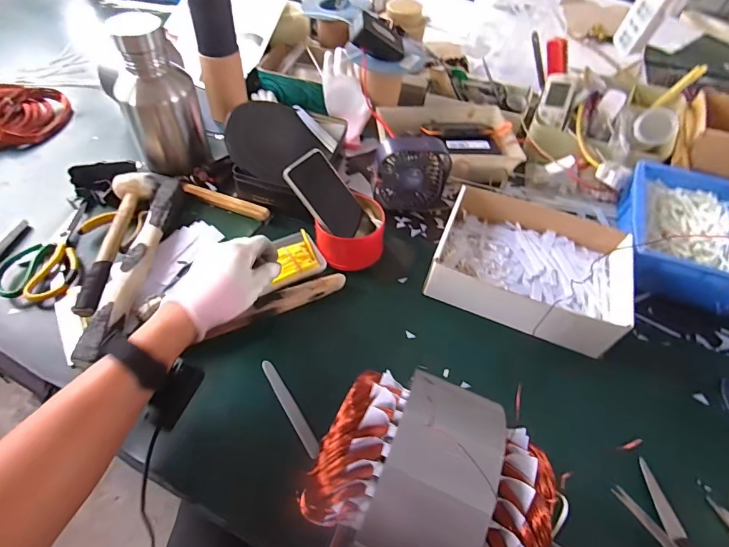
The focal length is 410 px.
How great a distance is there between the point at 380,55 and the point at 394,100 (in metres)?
0.099

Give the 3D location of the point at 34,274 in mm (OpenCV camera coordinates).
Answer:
(-475, 1, 547)

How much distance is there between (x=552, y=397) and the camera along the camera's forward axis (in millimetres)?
541

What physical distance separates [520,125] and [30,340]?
89.9cm

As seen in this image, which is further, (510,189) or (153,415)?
(510,189)

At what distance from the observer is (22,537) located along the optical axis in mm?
299

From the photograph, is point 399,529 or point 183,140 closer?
point 399,529

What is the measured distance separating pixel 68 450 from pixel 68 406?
35 mm

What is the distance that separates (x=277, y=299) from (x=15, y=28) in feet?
4.724

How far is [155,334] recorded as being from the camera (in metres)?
0.383

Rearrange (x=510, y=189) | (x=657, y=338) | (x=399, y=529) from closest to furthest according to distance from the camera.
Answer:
1. (x=399, y=529)
2. (x=657, y=338)
3. (x=510, y=189)

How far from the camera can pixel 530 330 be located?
54.6cm

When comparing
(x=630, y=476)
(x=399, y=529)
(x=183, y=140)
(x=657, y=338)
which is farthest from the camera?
(x=183, y=140)

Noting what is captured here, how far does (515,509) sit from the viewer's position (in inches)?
11.07

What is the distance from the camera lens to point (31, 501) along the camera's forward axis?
30.0 cm

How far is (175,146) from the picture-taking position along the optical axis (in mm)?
674

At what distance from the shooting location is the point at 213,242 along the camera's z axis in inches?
23.62

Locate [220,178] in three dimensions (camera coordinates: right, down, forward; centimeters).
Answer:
(-25.4, -16.7, 69.1)

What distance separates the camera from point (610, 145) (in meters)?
0.756

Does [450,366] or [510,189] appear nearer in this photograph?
[450,366]

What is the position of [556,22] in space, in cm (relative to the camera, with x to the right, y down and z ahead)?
(42.4, -56.4, 93.8)

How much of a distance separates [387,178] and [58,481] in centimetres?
58.6

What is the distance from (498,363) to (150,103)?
2.116 feet
